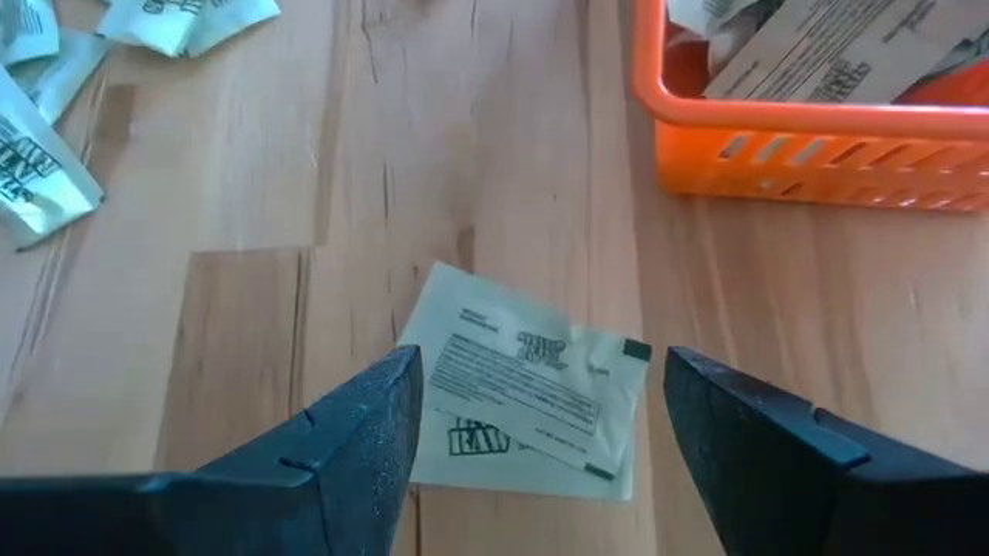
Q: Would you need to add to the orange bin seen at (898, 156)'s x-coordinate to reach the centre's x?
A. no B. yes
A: A. no
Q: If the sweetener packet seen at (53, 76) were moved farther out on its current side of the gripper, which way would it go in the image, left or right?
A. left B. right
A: A. left
